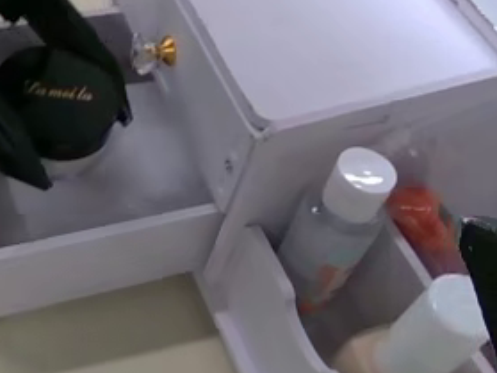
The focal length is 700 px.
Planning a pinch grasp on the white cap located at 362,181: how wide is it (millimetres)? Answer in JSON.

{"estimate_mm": 21}

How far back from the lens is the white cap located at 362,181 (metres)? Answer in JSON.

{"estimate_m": 0.260}

